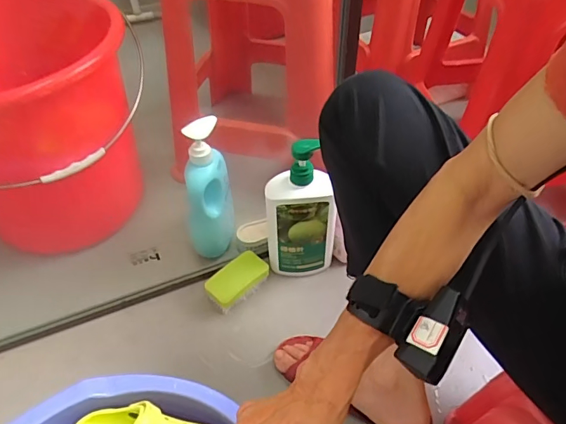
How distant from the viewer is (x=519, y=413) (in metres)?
0.507

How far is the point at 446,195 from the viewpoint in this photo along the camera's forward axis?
356mm

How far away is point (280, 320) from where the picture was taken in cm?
74.6

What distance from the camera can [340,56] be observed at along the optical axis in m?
0.597

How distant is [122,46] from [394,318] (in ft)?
2.225

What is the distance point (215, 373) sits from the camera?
0.701 m

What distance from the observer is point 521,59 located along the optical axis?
2.189 ft

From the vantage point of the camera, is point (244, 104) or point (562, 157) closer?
point (562, 157)

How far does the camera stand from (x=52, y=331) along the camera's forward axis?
72.2cm

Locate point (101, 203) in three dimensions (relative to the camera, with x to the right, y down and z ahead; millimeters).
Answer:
(-319, -15, 782)

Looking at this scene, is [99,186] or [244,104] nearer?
[99,186]

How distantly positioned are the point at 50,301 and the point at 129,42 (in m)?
0.515

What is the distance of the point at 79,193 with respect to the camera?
0.750 meters

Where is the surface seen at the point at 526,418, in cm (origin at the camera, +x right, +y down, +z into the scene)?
(27.3, 23.1, 50.0)

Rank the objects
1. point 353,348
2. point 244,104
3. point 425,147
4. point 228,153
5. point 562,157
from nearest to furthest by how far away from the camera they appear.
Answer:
point 562,157
point 353,348
point 425,147
point 228,153
point 244,104

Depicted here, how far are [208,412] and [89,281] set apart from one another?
497mm

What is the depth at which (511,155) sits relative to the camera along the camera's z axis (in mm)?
312

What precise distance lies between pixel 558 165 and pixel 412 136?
16.3 centimetres

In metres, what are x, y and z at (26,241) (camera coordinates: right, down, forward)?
(-0.462, 0.053, 0.805)

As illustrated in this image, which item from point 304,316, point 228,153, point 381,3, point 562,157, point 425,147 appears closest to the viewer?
point 562,157

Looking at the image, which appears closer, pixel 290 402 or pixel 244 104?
pixel 290 402

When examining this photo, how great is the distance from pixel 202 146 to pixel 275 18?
444 millimetres

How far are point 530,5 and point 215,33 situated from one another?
58.2 centimetres
